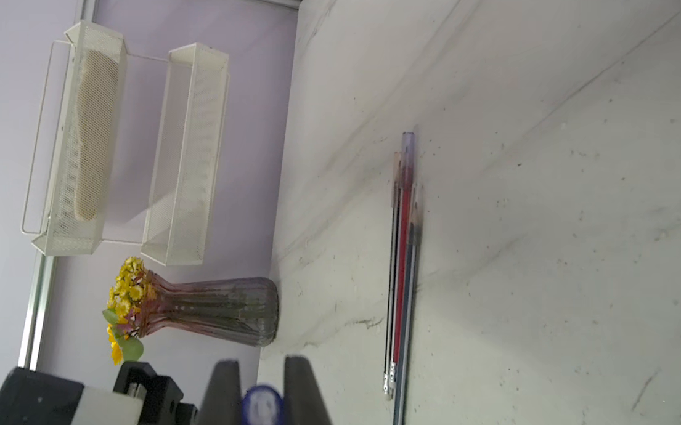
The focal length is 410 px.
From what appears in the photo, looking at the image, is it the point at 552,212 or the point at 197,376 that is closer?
the point at 552,212

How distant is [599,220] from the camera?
0.233m

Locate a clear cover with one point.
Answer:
(262, 414)

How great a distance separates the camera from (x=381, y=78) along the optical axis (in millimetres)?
443

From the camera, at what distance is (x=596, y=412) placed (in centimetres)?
23.2

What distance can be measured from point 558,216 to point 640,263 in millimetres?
43

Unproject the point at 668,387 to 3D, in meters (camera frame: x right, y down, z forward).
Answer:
(0.126, 0.062, 0.206)

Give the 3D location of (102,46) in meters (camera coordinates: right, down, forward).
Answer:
(-0.368, -0.239, 0.562)

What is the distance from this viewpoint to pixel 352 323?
0.462 metres

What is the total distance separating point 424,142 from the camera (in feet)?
1.197

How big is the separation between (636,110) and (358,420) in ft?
1.095

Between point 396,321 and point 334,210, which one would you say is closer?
point 396,321

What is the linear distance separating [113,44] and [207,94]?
168 mm

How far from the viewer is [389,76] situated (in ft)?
1.399

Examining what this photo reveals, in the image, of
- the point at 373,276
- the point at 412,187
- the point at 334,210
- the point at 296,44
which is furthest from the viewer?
the point at 296,44

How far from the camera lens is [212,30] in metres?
0.748

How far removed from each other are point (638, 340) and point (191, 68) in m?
0.641

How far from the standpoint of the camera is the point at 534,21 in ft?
0.886
